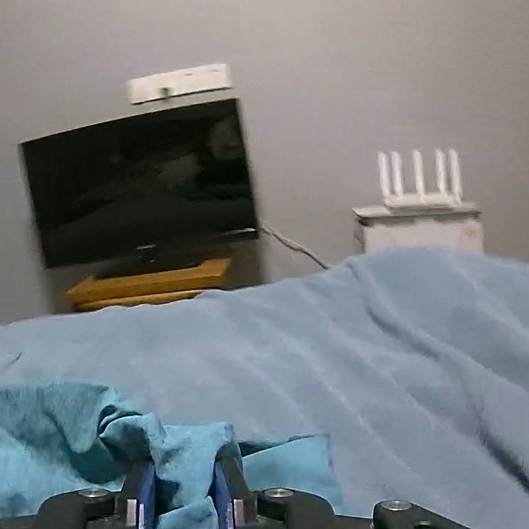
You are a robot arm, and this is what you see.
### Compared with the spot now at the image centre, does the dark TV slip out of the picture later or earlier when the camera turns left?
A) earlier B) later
B

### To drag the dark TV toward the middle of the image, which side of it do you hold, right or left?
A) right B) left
A

